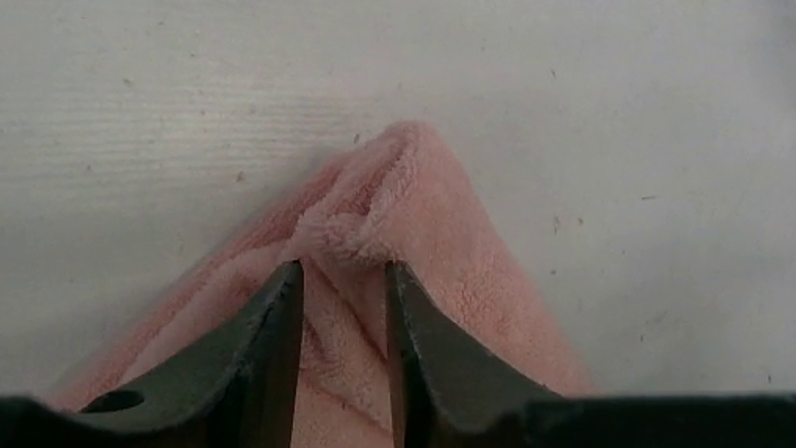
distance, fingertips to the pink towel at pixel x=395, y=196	0.04 meters
